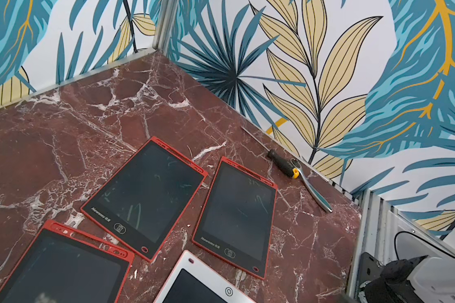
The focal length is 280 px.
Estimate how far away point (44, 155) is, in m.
0.49
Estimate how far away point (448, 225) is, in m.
0.68
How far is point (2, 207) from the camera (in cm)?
41.7
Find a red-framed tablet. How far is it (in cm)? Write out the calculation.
Pixel: (139, 204)
Endpoints: (115, 172), (179, 218)
Size in the image = √((179 - 115)² + (218 - 172)²) = 79 px
True size ≈ 14.4 cm
Distance from the camera = focal length · true size / size in the image = 280 · 14.4 / 79 = 51.0 cm
